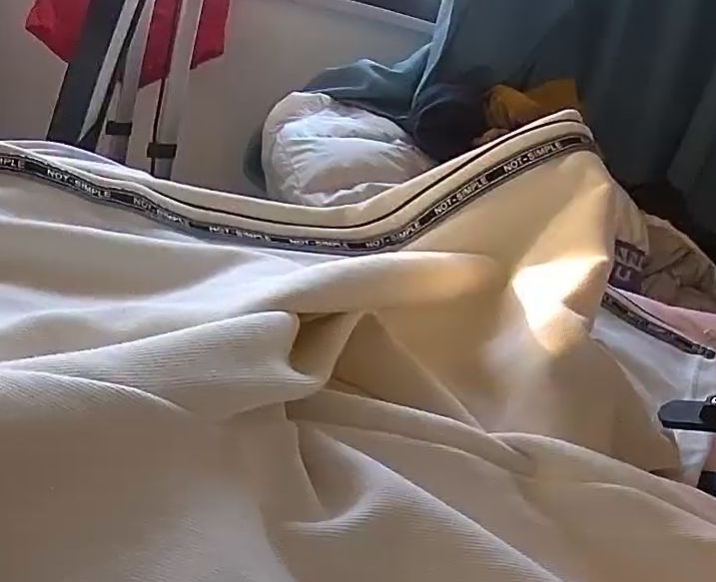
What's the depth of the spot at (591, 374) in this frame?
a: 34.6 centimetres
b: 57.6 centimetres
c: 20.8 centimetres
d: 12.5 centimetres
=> a
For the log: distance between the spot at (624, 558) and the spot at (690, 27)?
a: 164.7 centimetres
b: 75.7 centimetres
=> a
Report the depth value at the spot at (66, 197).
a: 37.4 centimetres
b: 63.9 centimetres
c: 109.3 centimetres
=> a
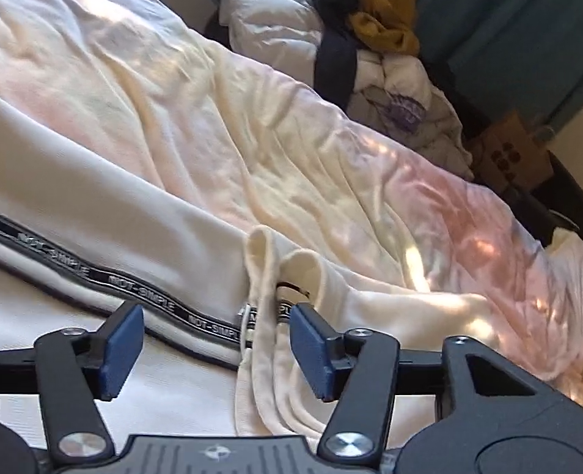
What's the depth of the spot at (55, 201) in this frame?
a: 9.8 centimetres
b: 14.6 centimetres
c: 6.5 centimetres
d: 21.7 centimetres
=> d
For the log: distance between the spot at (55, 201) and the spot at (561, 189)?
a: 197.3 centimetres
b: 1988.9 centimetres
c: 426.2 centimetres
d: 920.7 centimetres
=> a
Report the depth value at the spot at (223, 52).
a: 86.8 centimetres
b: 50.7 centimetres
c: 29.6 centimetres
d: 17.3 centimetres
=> b
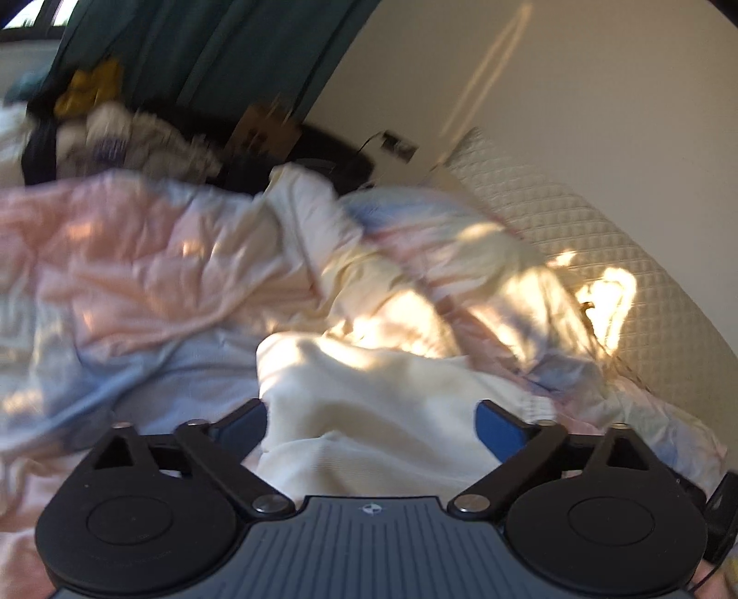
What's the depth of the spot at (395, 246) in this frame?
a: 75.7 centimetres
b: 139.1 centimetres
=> a
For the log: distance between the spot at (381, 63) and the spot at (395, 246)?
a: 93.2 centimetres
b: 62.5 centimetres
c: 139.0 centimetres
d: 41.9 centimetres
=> c
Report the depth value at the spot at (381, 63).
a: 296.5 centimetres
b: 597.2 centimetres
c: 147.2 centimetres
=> c
